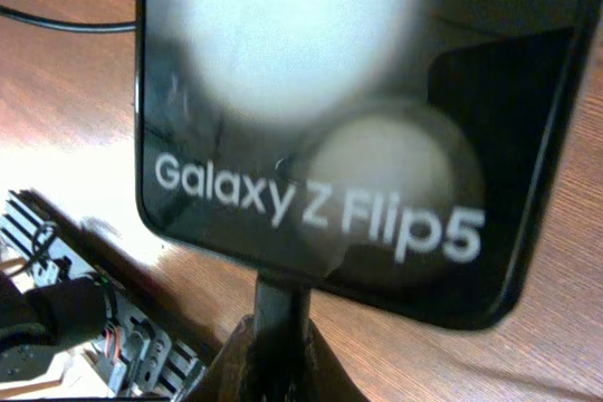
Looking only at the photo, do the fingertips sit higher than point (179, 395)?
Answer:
yes
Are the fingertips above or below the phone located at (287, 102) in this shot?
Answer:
below
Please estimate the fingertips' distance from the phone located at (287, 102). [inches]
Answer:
2.4 inches
